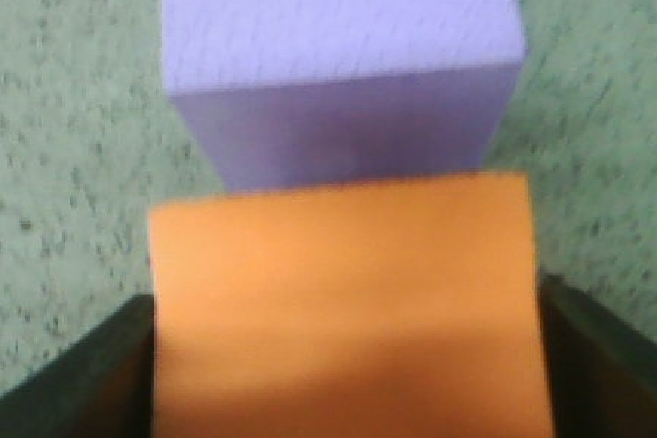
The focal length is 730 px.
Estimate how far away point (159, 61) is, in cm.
18.8
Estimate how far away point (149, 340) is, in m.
0.10
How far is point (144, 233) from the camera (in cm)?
17.3
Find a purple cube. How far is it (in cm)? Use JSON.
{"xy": [343, 28], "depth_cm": 12.2}
